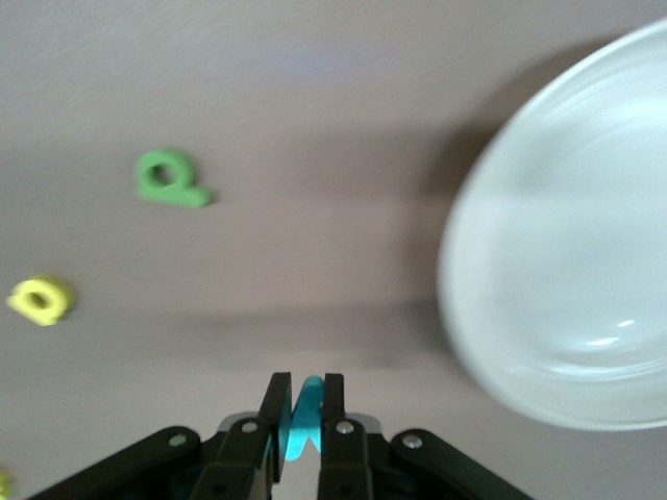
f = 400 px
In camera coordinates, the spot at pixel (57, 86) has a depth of 18.1 centimetres.
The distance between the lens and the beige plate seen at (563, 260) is 20.1 centimetres.
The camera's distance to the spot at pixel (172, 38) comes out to 17.3 centimetres.
